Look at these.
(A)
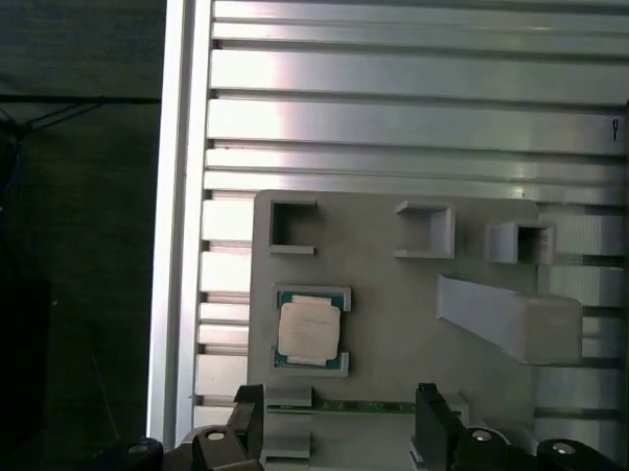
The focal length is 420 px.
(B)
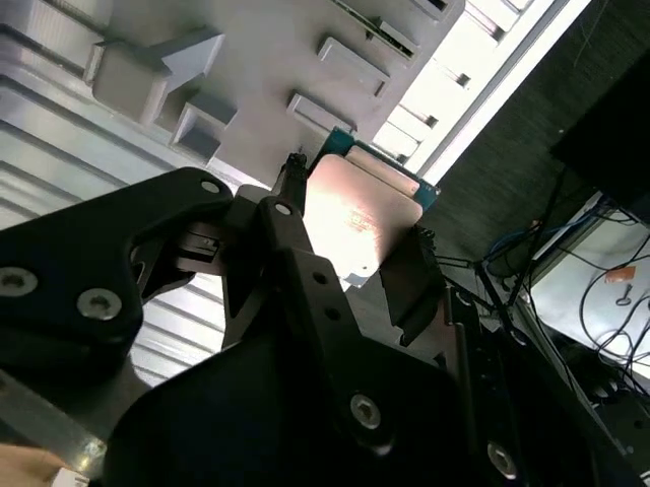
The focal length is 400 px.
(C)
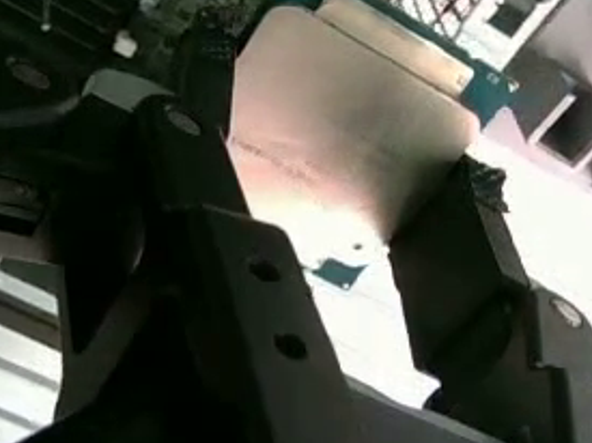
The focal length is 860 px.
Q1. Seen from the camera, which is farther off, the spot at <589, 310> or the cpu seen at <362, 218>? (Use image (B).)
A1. The spot at <589, 310>.

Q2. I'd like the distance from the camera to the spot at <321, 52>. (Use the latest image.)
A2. 14.1cm.

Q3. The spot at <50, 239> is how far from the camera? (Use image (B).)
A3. 6.9cm.

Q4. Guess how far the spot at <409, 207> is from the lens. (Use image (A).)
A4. 28.0cm.

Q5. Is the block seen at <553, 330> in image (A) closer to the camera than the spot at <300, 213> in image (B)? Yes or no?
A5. No.

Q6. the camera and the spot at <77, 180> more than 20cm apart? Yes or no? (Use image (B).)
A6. Yes.

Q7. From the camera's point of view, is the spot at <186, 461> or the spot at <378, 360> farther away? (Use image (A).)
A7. The spot at <378, 360>.

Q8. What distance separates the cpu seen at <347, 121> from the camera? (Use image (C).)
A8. 14.7cm.

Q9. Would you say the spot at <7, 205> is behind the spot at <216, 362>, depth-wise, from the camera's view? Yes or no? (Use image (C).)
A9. Yes.

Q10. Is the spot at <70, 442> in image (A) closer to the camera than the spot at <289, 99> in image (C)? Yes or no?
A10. No.

